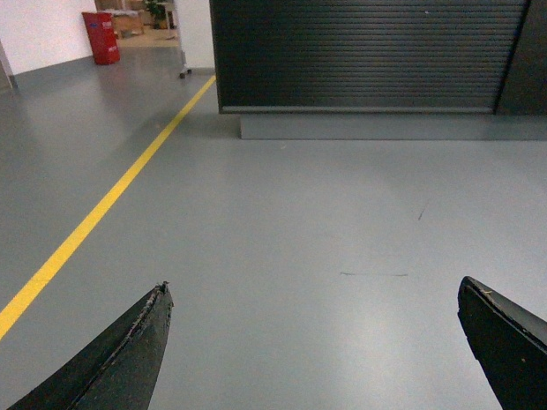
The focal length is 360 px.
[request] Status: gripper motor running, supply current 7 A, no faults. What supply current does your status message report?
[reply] The status message reports a supply current of 7 A.
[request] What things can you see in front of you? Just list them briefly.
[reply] Grey floor, yellow line, dark slatted shutter, red bin, white walls, gripper fingers
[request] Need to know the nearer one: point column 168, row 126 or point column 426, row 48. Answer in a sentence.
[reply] Of the two, point column 168, row 126 and point column 426, row 48, the one nearest the camera is point column 426, row 48.
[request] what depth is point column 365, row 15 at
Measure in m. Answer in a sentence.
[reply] The distance between the lens and point column 365, row 15 is 1.51 metres.
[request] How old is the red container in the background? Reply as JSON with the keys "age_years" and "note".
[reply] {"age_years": null, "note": "I can't tell its age from the photo."}
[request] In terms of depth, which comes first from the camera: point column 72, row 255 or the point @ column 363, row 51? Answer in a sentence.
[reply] The nearer to the camera, of point column 72, row 255 and the point @ column 363, row 51, is point column 72, row 255.
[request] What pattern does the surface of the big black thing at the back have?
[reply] It has horizontal ridges or slats running across it.
